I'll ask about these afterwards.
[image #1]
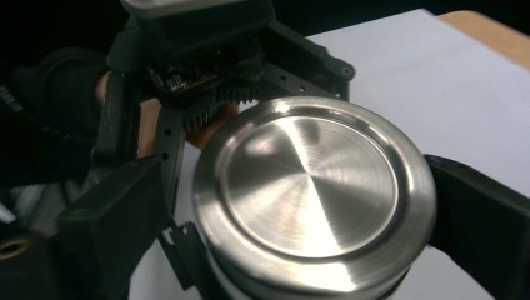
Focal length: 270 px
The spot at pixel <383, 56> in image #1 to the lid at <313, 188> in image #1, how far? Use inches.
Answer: 15.7 in.
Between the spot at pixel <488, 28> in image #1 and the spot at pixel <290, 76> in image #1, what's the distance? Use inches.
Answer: 20.2 in.
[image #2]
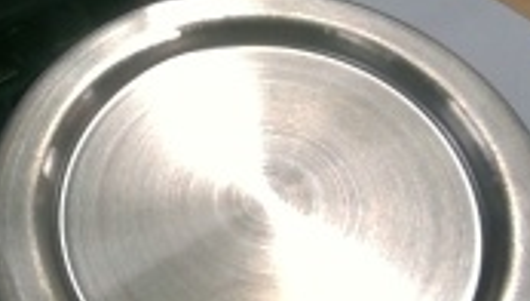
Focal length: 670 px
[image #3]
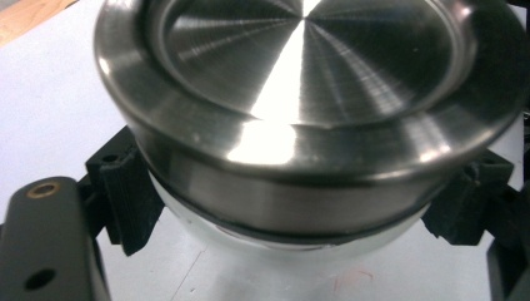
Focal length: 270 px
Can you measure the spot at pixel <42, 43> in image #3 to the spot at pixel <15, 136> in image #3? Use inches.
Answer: 5.0 in.
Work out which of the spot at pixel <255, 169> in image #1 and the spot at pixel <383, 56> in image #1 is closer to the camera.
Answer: The spot at pixel <255, 169> in image #1.
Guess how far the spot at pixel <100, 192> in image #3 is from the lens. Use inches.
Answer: 3.0 in.
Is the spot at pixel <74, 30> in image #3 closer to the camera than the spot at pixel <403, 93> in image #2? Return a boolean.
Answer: False
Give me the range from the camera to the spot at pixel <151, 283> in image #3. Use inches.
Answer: 6.9 in.
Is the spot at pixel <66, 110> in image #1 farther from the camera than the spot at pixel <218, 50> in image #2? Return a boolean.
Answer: True
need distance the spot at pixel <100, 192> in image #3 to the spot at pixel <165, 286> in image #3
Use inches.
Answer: 4.9 in.
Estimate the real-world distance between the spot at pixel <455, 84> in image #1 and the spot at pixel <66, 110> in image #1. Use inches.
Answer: 16.9 in.
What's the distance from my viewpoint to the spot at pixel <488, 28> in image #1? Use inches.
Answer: 17.7 in.
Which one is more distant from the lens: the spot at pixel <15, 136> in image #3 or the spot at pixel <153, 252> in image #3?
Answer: The spot at pixel <15, 136> in image #3.
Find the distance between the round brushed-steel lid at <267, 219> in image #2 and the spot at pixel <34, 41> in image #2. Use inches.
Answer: 3.6 in.
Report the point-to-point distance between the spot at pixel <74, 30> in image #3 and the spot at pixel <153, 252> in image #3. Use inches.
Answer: 11.1 in.
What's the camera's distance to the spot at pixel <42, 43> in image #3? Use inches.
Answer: 11.7 in.
